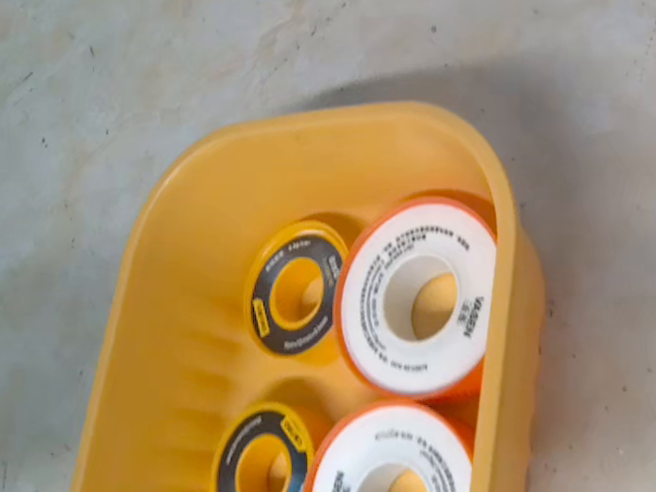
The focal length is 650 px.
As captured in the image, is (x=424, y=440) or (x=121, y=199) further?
(x=121, y=199)

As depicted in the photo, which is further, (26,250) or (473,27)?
(26,250)

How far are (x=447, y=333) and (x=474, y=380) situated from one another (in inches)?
0.71

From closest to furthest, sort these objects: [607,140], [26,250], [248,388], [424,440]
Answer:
[424,440]
[607,140]
[248,388]
[26,250]

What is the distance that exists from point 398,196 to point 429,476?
0.100 m

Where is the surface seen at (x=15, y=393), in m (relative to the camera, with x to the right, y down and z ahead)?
(-0.173, 0.082, 0.406)

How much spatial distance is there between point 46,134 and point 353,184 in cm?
28.6

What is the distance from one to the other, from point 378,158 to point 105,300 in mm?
210

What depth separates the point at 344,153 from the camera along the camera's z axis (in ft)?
0.786

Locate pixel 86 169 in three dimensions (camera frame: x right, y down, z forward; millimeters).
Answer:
(-137, -39, 432)

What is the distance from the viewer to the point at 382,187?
0.252 m

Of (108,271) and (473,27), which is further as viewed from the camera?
(108,271)

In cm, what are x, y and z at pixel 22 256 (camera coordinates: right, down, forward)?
(-17.9, 1.0, 44.3)

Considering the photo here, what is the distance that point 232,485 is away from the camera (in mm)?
263

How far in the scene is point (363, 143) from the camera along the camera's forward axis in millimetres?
231

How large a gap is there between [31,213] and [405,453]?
32.3cm

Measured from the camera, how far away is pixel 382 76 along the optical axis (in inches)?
12.51

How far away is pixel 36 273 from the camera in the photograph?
0.429 metres

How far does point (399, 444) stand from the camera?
0.711 ft

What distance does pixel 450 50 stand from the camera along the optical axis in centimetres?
29.9

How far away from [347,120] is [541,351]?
4.04 inches

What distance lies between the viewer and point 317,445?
0.246 metres

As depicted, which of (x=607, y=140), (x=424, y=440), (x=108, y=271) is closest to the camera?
(x=424, y=440)
